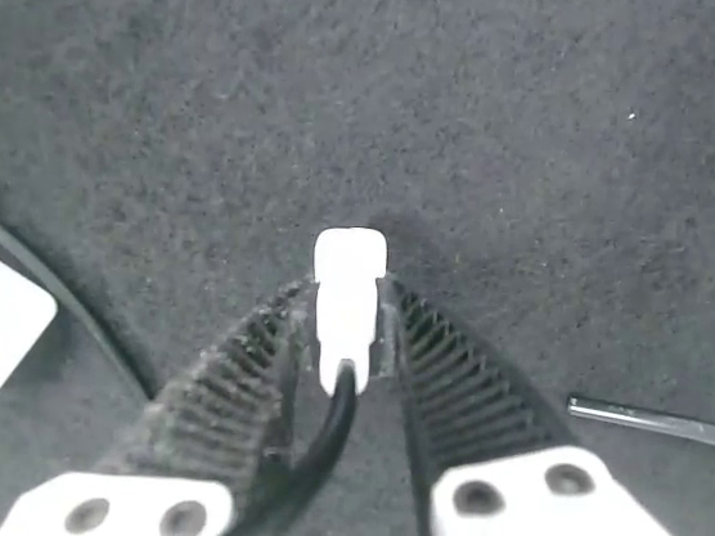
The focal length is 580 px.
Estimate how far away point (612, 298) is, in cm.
14.8
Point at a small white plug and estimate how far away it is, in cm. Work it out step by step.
Position in the image: (349, 283)
Opposite edges: (350, 228), (350, 360)
Apparent size = 360 − 228 = 132 px
Actual size ≈ 3.0 cm
Depth = focal length × actual size / apparent size = 580 × 3.0 / 132 = 13.2 cm
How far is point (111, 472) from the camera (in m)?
0.078
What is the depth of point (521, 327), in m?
0.147
